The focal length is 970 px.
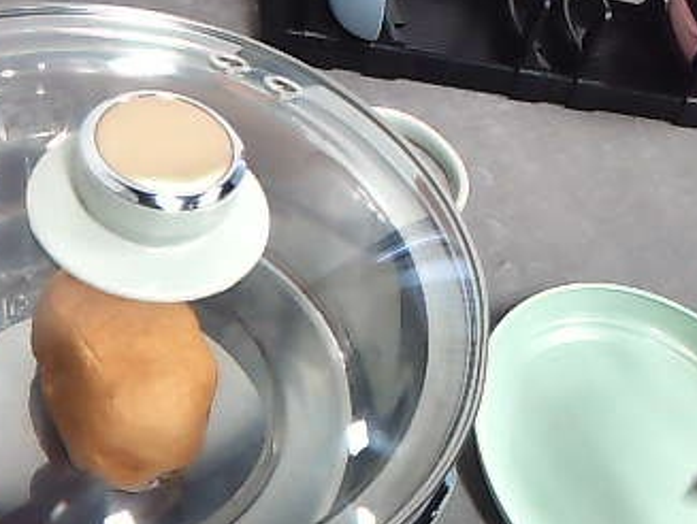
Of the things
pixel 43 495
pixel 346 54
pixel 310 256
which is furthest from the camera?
pixel 346 54

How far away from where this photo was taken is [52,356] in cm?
36.0

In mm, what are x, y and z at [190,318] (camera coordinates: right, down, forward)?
(-59, 21, 369)

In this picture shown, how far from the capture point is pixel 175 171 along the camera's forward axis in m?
0.280

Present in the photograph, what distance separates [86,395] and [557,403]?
267 millimetres

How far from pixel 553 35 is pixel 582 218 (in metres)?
0.156

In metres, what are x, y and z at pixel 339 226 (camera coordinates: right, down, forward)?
(-0.004, -0.015, 0.413)

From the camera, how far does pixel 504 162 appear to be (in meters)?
0.627

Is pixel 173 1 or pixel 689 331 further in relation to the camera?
pixel 173 1

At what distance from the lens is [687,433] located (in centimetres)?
52.7

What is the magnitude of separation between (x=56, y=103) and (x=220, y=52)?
2.68 inches

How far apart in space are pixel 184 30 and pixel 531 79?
1.079 ft

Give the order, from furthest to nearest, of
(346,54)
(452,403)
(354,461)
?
(346,54) > (354,461) > (452,403)

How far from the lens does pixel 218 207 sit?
0.285m

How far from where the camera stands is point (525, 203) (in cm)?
60.9

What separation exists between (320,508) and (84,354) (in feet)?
0.372

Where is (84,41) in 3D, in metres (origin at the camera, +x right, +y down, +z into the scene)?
(-0.102, -0.086, 0.390)

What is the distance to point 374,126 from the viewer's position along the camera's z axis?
401 millimetres

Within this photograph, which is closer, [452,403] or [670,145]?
[452,403]

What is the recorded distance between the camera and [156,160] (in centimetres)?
28.1

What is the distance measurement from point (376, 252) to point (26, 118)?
0.485 feet

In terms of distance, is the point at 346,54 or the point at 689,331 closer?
the point at 689,331

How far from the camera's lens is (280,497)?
1.336 feet
